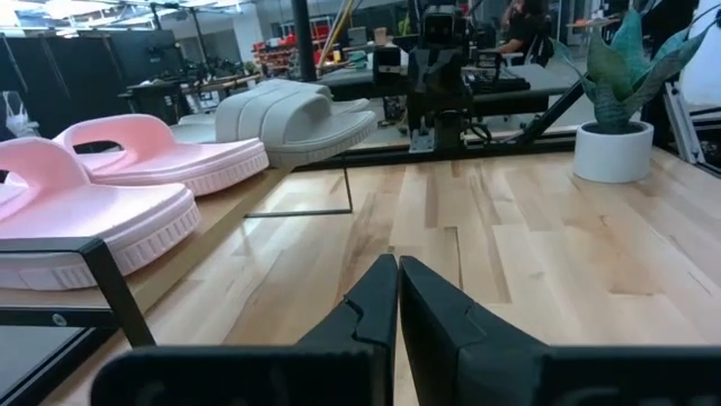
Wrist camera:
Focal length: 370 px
The estimated depth of the spot at (x=579, y=369) from the camera is 3.5 cm.
Relative to the camera, the spot at (x=28, y=170) sits at a depth of 27.8 cm.
In terms of distance to the camera, between the spot at (x=507, y=100) and the spot at (x=466, y=317) the larger belongs to the spot at (x=507, y=100).
The estimated depth of the spot at (x=346, y=139) from the camera is 35.1 cm.
The segment joining the spot at (x=250, y=158) and the spot at (x=104, y=126) has a length of 16.3 cm.
The spot at (x=104, y=126) appears at a camera distance of 35.5 cm.
The camera's distance to the spot at (x=250, y=158) comes out to 32.3 cm.
